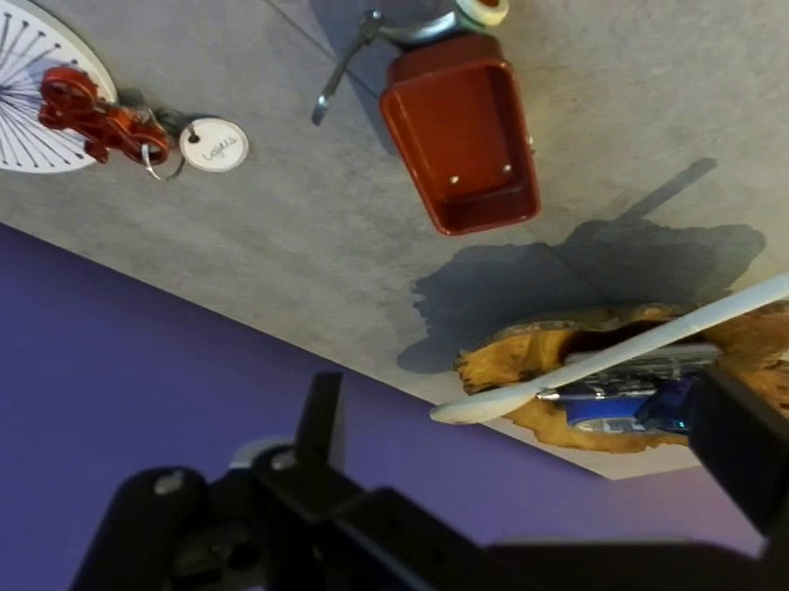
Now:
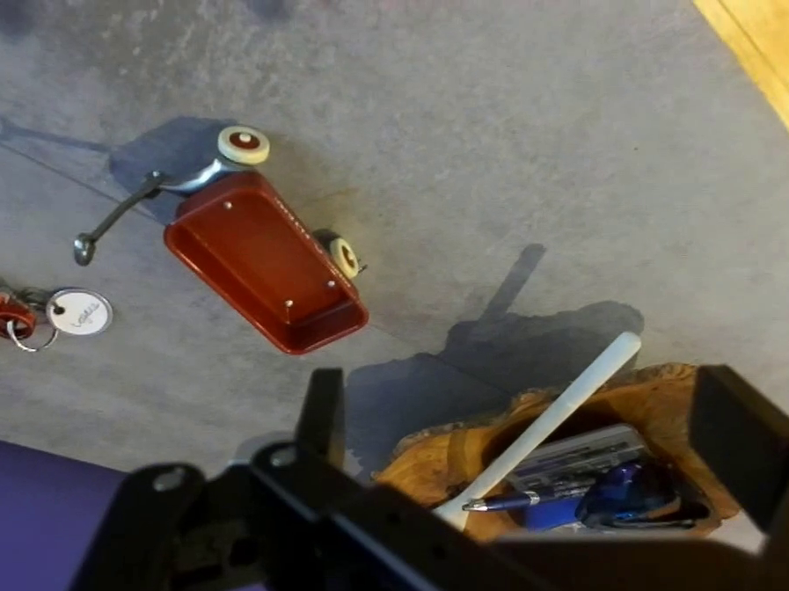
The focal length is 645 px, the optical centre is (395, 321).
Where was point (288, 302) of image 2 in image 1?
[454, 178]
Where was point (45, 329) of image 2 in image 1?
[173, 156]
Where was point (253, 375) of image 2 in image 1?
[364, 236]
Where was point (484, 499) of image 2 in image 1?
[556, 390]
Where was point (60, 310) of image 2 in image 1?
[195, 138]
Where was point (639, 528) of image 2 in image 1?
[683, 433]
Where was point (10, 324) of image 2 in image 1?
[146, 147]
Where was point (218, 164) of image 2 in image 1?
[452, 18]
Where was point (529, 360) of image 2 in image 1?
[637, 265]
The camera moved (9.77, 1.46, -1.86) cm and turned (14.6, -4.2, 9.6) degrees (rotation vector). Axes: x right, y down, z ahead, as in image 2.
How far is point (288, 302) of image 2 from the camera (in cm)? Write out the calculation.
Match in image 1: (454, 178)
Lens distortion: small
With the camera's turn undone = (454, 178) rotated by (-14.6, 4.2, -9.6) degrees = (489, 332)
Disparity in x = 489 − 288 = 201 px
Pixels from centre = 489 − 395 = 94 px
Depth = (focal length × move right − pixels from centre × move ahead) ÷ disparity = (645 × 9.77 − 94 × (-1.86)) ÷ 201 = (6301.65 − (-174.84)) ÷ 201 = 6476.49 ÷ 201 = 32.2 cm
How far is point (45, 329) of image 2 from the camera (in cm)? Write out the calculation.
Match in image 1: (173, 156)
Lens distortion: small
With the camera's turn undone = (173, 156) rotated by (-14.6, 4.2, -9.6) degrees = (220, 358)
Disparity in x = 220 − 45 = 175 px
Pixels from centre = 220 − 395 = -175 px
Depth = (focal length × move right − pixels from centre × move ahead) ÷ disparity = (645 × 9.77 − (-175) × (-1.86)) ÷ 175 = (6301.65 − 325.5) ÷ 175 = 5976.15 ÷ 175 = 34.1 cm
